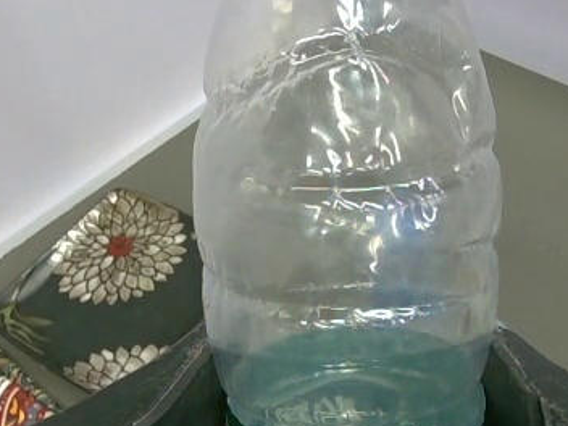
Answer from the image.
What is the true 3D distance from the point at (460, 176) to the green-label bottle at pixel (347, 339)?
31 mm

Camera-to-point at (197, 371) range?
106 mm

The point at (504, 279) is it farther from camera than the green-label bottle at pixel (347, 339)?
yes

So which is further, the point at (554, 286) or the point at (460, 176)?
the point at (554, 286)

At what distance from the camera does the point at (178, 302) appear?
604 mm

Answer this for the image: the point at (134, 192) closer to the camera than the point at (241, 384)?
no

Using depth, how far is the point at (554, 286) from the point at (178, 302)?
352 mm

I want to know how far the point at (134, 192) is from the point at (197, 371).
605 mm

